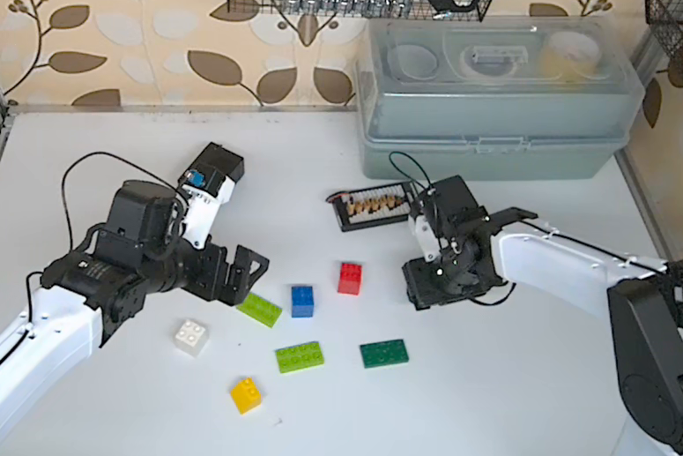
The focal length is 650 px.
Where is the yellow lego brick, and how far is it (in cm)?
(245, 390), 86.9 cm
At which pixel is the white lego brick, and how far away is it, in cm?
(190, 337), 90.4 cm
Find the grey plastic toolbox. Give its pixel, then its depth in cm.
(438, 97), 96.0 cm
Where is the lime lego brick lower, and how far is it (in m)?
(299, 357), 0.916 m
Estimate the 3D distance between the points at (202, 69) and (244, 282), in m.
0.57
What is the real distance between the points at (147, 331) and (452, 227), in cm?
45.9
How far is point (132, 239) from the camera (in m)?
0.63
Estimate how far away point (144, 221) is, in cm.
63.9
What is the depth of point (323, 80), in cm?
121.2
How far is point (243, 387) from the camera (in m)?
0.87
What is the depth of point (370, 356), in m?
0.91
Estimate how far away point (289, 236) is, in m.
1.14
